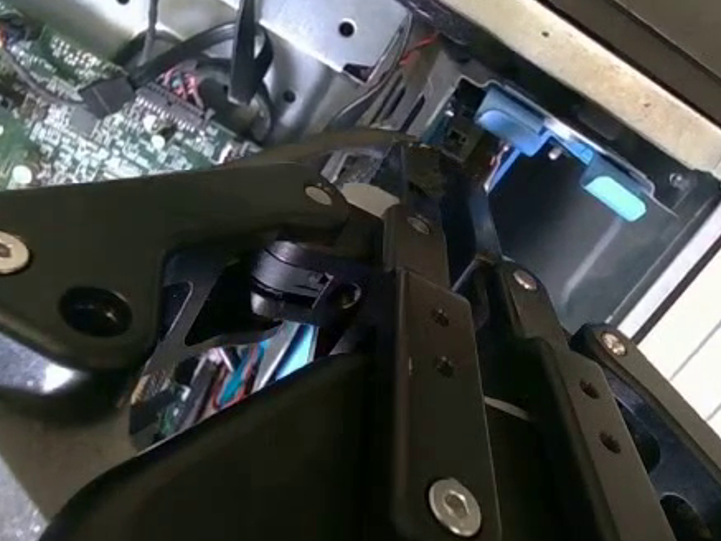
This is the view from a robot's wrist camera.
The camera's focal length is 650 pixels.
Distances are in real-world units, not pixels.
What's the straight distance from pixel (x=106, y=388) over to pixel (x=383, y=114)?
Approx. 14.5 cm.
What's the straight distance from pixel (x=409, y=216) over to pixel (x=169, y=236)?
Approx. 5.0 cm.
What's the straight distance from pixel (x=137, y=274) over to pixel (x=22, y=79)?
Approx. 25.6 cm.
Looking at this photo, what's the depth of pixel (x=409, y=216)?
Approx. 12.2 cm.
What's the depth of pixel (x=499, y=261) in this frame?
Approx. 12.8 cm.
